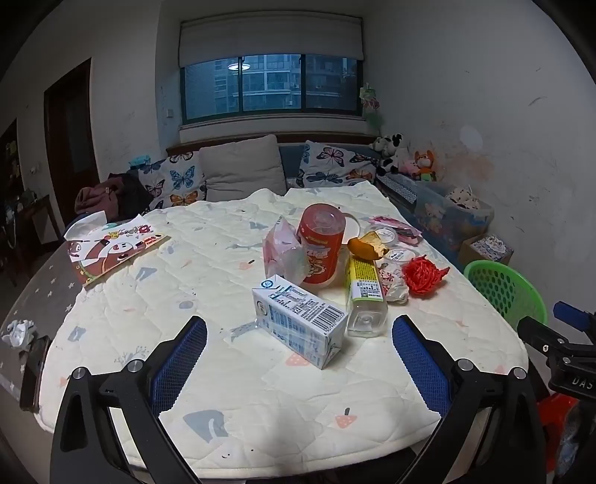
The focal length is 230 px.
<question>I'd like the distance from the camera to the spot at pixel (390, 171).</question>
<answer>1.59 m or so.</answer>
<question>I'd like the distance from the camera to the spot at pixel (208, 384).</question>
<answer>0.21 m or so.</answer>
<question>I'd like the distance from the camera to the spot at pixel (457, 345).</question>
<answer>0.24 m or so.</answer>
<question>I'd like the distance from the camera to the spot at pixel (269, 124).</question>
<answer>2.10 m or so.</answer>
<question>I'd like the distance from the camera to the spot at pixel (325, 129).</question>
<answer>2.18 m or so.</answer>
